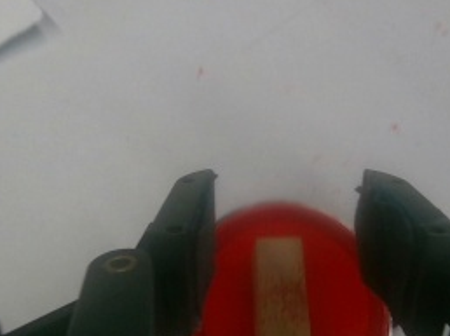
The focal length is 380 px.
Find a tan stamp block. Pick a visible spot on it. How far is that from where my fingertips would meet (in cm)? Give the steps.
Where the fingertips would meet: at (287, 211), depth ≈ 11.2 cm
Tan stamp block: at (283, 296), depth ≈ 11.3 cm
Forward = object depth − fingertip depth = 11.3 − 11.2 = 0.1 cm
Right of the fingertips ≈ -0.1 cm
Down from the fingertips ≈ 2.6 cm
Distance = √(forward² + right² + down²) = √(0.1² + (-0.1)² + 2.6²) = 2.6 cm
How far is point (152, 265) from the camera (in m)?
0.072
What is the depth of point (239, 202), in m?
0.165
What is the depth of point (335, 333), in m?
0.133
